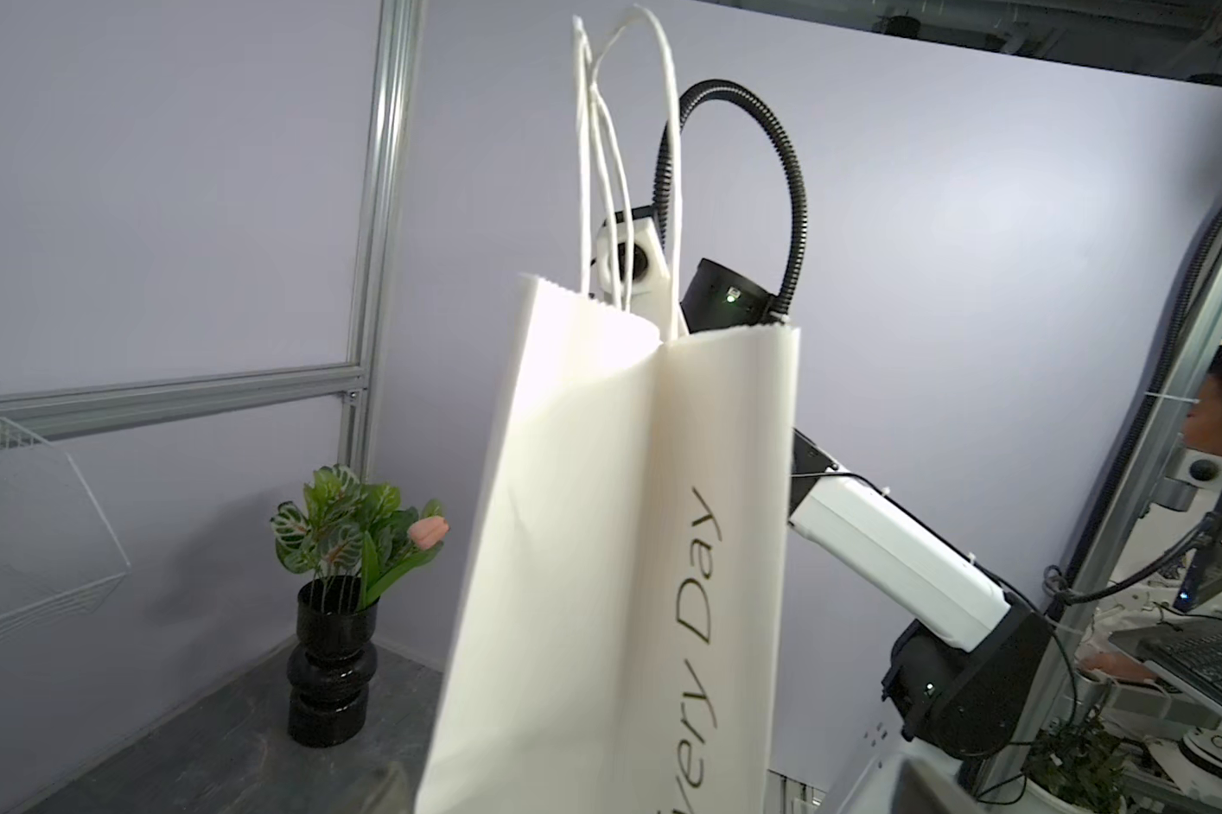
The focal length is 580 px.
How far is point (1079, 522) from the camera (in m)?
0.704
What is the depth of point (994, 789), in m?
0.774
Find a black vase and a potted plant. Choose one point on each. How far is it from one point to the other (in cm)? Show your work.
Black vase: at (334, 659), depth ≈ 71.0 cm
Potted plant: at (1066, 807), depth ≈ 74.6 cm
Gap across the image ≈ 94.0 cm
Depth gap = 74.6 − 71.0 = 3.6 cm
Total distance = √(gap across the image² + depth gap²) = √(94.0² + 3.6²) = 94.1 cm
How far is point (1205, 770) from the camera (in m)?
1.052
